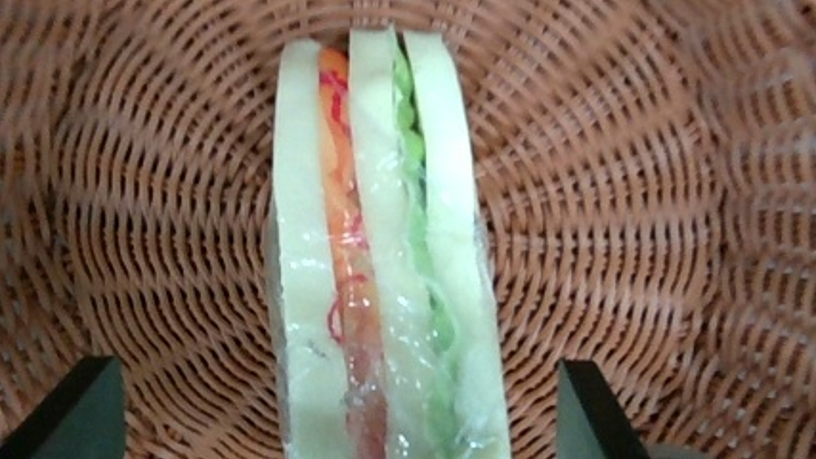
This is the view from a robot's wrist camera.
* **TCP delta to the reddish-brown wicker basket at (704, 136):** 10.6 centimeters to the right; 4.0 centimeters up; 7.0 centimeters forward
* **gripper-frame offset to the sandwich:** 0.7 centimeters to the right; 1.0 centimeters up; 2.4 centimeters forward
